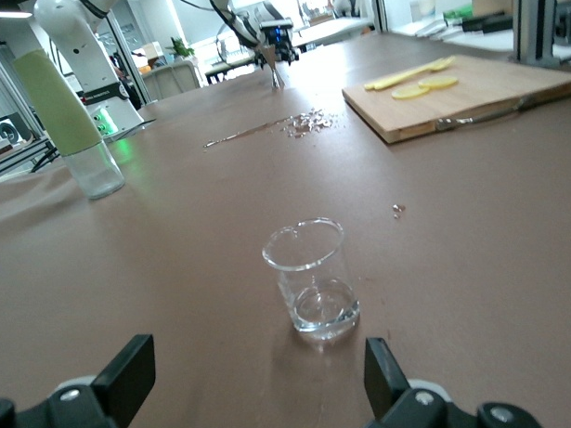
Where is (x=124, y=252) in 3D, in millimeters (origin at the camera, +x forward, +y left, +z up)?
(398, 178, -43)

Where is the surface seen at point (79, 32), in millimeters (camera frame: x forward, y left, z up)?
(981, 568, 502)

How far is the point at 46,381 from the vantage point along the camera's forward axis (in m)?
0.254

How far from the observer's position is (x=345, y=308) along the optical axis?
22.6 centimetres

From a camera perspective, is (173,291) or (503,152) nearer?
(173,291)

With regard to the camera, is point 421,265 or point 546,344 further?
point 421,265

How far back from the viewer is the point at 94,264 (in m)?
0.396

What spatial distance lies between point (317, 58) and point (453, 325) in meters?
1.394

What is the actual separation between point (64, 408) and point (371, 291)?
0.185 metres

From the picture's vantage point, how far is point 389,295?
0.764 ft

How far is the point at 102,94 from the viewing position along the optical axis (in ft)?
3.528

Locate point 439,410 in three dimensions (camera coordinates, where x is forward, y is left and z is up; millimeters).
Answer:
(98, -43, -54)

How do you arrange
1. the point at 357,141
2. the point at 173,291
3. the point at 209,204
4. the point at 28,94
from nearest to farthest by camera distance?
the point at 173,291
the point at 209,204
the point at 357,141
the point at 28,94

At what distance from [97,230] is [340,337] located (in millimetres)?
394

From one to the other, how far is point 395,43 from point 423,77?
667mm

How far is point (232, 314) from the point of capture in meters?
0.261

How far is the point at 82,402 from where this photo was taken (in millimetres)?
99

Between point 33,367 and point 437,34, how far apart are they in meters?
1.259

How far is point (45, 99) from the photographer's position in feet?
1.767

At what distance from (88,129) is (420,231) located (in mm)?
545

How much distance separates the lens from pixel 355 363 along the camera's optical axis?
197 millimetres

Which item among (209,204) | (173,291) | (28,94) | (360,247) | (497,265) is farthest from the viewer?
(28,94)
